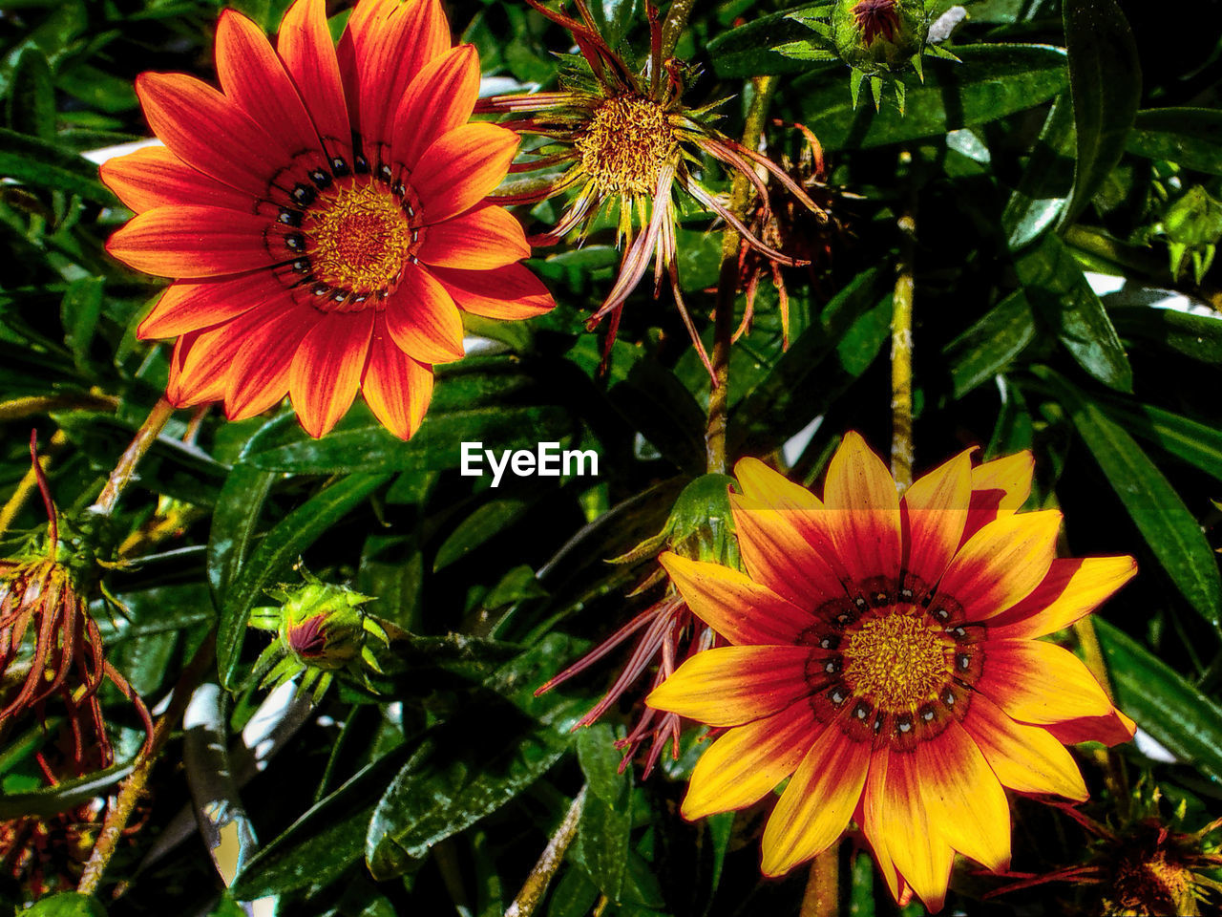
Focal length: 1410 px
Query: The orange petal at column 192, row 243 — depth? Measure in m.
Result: Estimated at 0.229 meters.
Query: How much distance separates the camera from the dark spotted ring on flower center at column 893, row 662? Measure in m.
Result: Maybe 0.230 meters.
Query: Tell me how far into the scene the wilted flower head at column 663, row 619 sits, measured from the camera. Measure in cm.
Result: Approximately 22.1 centimeters.
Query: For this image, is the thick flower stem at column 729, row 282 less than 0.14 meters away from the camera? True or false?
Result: false
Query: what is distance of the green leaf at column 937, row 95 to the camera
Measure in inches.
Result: 9.7 inches from the camera.
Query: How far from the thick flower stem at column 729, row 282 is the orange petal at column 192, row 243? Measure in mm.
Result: Approximately 89 millimeters.
